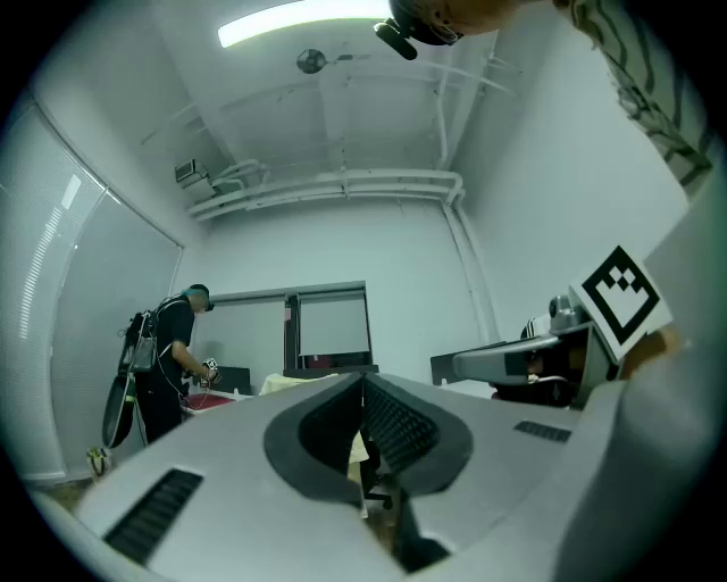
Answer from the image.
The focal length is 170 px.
please estimate depth for the spot at <464, 383> Answer: 1.14 metres
Guess how far the spot at <435, 171> is from the lens. Answer: 1.59 metres
How much distance separates the camera from the spot at <317, 333>? Answer: 1.64 metres
Tell me how far into the scene the spot at <334, 180> sits, measured from the camera. Answer: 1.58 metres
I'm trying to figure out if the spot at <419, 176> or the spot at <375, 210> is closer to the camera. Which? Answer: The spot at <419, 176>
Estimate the distance from the camera to the spot at <344, 346>. Answer: 1.60 metres
Distance, the spot at <317, 333> to the spot at <375, 210>? Answer: 1.53 metres
What's the distance between the spot at <344, 346> and the spot at <419, 176>? Answer: 1.94 metres
